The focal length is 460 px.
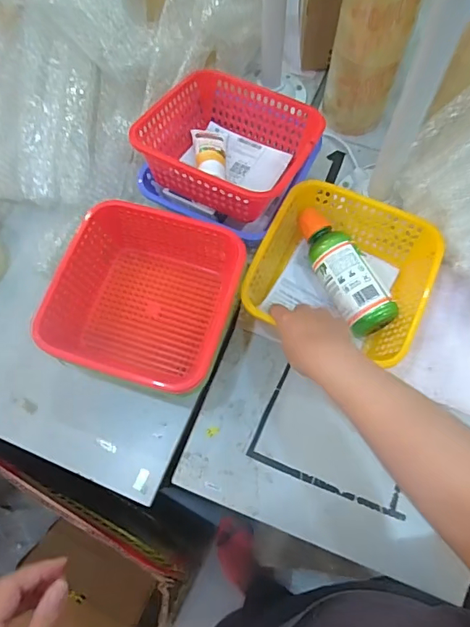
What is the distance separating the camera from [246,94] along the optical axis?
0.71 metres

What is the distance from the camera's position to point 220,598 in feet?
3.82

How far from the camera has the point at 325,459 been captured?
59.9cm

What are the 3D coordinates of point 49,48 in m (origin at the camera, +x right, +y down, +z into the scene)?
(-0.287, -0.409, 0.703)

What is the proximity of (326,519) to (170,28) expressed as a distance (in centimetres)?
73.2

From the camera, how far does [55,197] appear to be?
682 millimetres

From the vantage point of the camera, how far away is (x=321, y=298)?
66.1 centimetres

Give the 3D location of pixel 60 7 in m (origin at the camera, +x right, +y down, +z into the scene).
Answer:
(-0.271, -0.474, 0.706)

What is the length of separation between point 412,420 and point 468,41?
1.691 ft

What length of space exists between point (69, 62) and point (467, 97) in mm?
587

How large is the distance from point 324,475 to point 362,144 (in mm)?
534

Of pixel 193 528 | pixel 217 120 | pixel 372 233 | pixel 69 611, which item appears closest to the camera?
pixel 372 233

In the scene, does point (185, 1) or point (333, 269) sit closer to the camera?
point (333, 269)

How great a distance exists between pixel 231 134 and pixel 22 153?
32.0cm

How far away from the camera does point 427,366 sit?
2.042ft

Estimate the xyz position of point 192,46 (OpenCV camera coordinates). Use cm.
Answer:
(-6.5, -40.6, 69.0)

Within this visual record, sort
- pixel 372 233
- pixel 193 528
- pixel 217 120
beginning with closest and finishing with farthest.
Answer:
pixel 372 233
pixel 217 120
pixel 193 528

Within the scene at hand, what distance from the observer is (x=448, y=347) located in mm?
628

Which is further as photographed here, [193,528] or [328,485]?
[193,528]

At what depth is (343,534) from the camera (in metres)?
0.57

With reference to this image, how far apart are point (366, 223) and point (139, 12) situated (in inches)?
21.19

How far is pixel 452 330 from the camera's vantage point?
2.087ft
